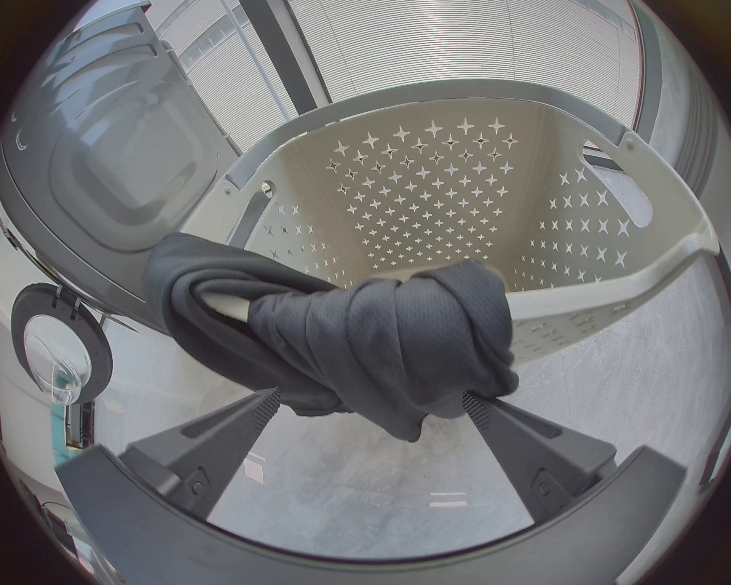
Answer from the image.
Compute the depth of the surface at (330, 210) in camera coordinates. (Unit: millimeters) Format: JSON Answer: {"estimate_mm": 301}
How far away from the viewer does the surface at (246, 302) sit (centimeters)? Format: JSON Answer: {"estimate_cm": 8.6}
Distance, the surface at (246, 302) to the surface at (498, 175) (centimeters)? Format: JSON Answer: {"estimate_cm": 32.8}
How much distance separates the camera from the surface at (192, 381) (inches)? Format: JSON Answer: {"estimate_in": 19.2}
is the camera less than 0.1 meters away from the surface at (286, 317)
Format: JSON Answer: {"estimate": true}
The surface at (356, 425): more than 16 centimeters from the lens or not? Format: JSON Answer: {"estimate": true}
